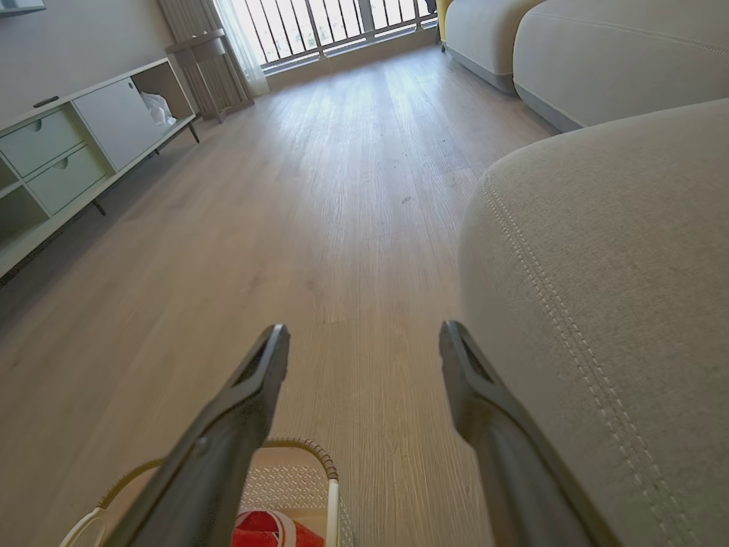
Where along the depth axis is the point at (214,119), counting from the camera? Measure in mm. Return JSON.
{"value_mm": 2939}
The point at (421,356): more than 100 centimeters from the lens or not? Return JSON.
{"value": false}
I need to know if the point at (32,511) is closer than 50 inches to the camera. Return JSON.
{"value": true}
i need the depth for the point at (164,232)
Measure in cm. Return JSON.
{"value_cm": 143.5}
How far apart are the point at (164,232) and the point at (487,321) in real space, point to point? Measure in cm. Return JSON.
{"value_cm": 141.6}
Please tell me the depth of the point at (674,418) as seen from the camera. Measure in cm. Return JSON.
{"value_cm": 16.2}
